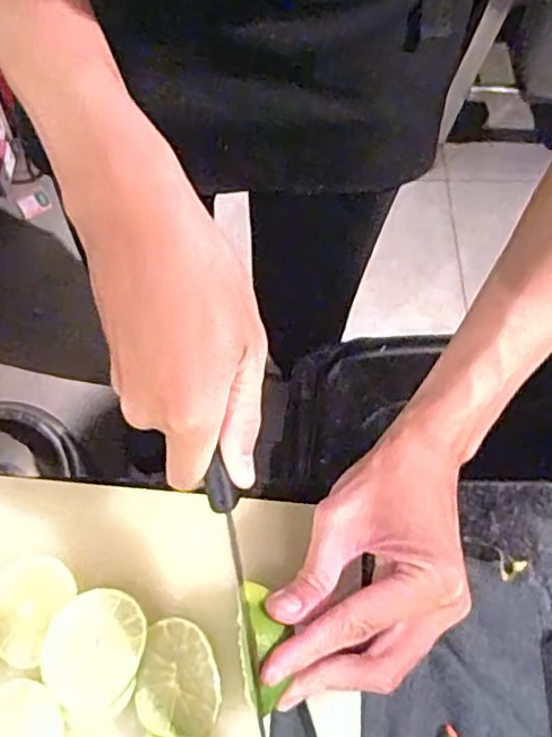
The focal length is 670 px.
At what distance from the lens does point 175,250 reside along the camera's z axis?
264mm

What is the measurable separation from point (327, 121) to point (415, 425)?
321 mm

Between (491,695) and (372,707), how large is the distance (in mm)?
63

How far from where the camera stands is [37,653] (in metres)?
0.325

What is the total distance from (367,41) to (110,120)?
1.047 feet

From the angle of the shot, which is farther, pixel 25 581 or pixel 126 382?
pixel 25 581

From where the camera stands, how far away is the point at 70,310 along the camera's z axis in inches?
49.30

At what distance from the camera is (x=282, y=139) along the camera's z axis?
57.0 centimetres

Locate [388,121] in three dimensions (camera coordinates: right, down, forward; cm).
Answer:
(9.6, -21.4, 58.8)

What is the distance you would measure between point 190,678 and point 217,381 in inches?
6.42

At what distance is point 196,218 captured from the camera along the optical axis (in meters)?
0.266

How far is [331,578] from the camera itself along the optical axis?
1.094ft

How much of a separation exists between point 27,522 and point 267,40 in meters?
0.372

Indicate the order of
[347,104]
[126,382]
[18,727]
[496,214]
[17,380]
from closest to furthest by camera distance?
[126,382], [18,727], [347,104], [17,380], [496,214]

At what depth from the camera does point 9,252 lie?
1256 millimetres

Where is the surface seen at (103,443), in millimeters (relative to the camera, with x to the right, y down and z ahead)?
(-299, 130, 1138)

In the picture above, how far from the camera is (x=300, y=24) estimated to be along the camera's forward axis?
48.2 cm

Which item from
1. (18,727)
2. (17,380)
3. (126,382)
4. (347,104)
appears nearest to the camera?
(126,382)

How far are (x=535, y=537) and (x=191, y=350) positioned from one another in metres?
0.246

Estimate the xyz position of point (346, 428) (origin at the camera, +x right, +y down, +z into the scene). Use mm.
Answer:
(61, 53, 593)

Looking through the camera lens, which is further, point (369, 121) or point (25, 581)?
point (369, 121)

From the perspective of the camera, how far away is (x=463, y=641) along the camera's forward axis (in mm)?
364

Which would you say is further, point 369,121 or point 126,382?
point 369,121
